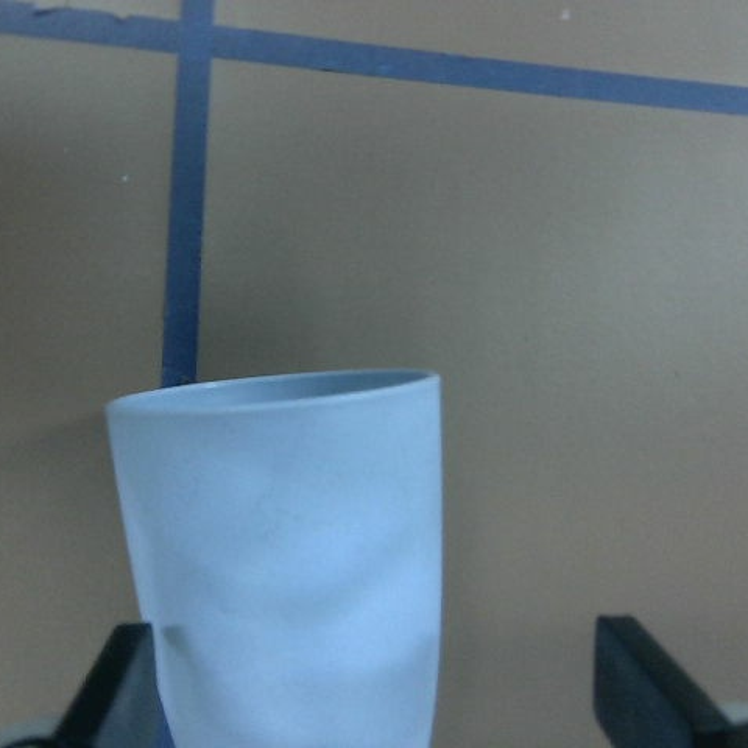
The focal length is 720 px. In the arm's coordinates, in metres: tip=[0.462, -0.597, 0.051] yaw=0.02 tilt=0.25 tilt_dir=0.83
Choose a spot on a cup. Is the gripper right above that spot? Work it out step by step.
Cup: at (279, 497)
Going straight down, the gripper lands at: (370, 637)
Error right in the image ≈ -0.021 m
Error up in the image ≈ 0.033 m
Image right, in the arm's axes = (cos(yaw), sin(yaw)) = (cos(0.02), sin(0.02)) = (1.000, 0.020)
Image up, in the arm's axes = (-sin(yaw), cos(yaw)) = (-0.020, 1.000)
Move = error right × image right + error up × image up = -0.021 × (1.000, 0.020) + 0.033 × (-0.020, 1.000) = (-0.022, 0.033) m
New position = tip + move = (0.462, -0.597) + (-0.022, 0.033) = (0.440, -0.564) m
Length of the move = √((-0.022)² + 0.033²) = 0.040 m
Lined up (within 0.02 m)? 0.040 ≥ 0.02, so no
